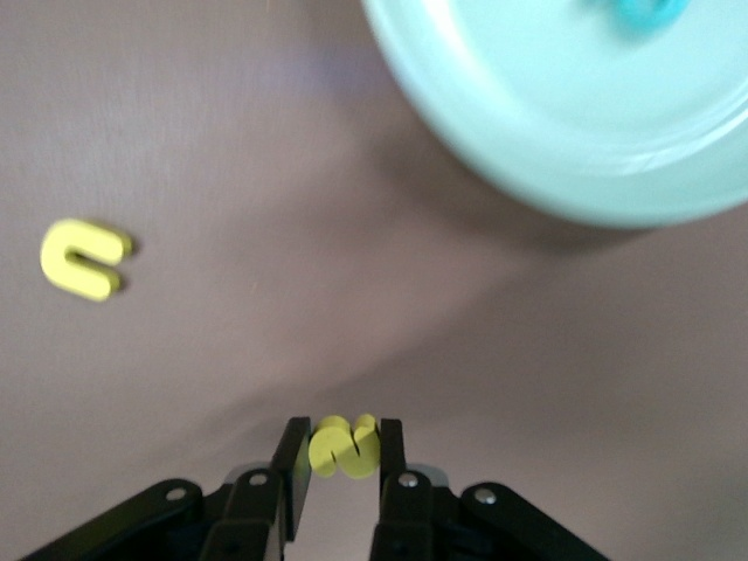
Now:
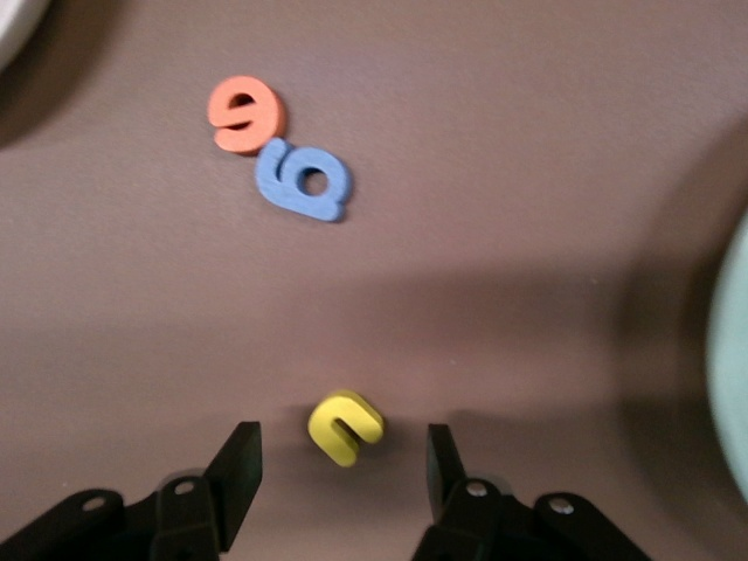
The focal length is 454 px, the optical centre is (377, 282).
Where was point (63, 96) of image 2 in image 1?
out of view
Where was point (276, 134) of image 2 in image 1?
out of view
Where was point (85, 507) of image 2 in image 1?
on the gripper
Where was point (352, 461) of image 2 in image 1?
[108, 289]
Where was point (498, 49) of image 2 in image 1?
out of view
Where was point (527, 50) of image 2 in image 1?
out of view
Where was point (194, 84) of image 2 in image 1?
out of view
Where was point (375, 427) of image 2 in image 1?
[113, 243]
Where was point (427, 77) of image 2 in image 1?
out of view
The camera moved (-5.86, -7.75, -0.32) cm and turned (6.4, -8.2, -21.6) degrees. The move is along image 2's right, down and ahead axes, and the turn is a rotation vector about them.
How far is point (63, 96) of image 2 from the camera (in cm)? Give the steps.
In image 1: out of view, so can't triangulate
Depth: about 17.4 cm
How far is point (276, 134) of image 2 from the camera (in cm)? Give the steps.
In image 1: out of view, so can't triangulate
Depth: about 16.3 cm
